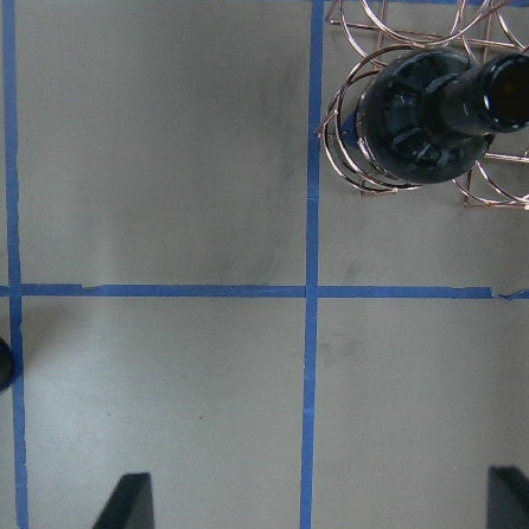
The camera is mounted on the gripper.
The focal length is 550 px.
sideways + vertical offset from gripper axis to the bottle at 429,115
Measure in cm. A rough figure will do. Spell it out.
six centimetres to the right, thirteen centimetres up
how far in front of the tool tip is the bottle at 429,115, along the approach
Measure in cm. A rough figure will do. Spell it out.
eleven centimetres
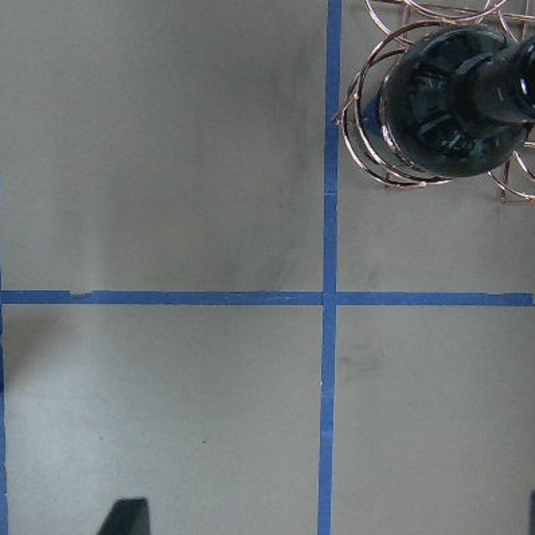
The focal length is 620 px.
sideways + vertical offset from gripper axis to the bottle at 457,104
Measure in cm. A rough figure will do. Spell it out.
six centimetres to the right, twelve centimetres up
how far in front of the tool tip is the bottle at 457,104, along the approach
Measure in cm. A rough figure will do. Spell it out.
twelve centimetres
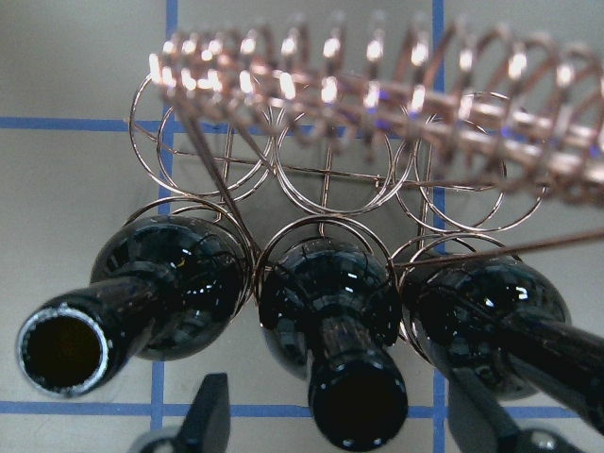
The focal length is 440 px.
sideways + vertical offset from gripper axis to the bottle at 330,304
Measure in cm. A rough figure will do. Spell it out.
zero centimetres to the left, two centimetres up
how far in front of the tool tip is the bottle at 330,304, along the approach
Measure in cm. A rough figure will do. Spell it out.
three centimetres
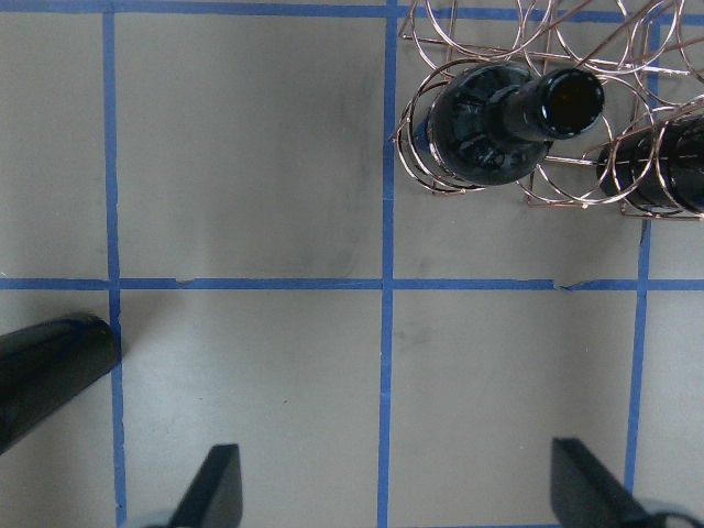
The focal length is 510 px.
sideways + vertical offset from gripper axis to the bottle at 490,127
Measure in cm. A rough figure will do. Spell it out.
six centimetres to the right, twelve centimetres up
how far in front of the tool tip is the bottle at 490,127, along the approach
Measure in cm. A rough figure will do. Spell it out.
twelve centimetres
